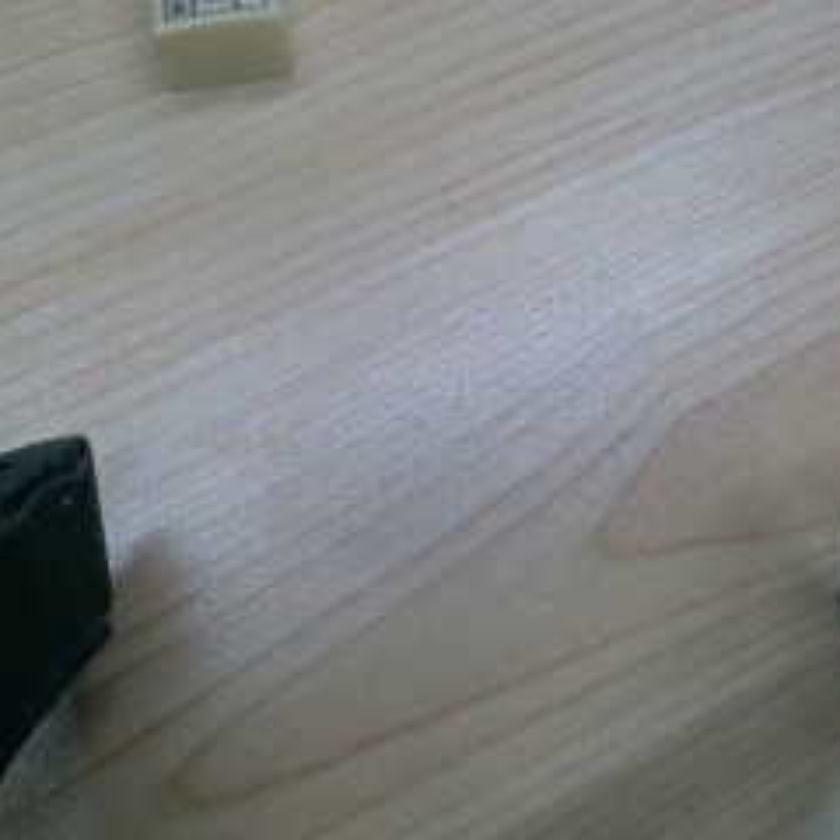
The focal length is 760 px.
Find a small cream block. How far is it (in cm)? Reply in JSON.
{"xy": [222, 40], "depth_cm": 13.0}
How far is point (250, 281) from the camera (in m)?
0.119
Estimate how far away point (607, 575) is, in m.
0.098
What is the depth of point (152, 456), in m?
0.106
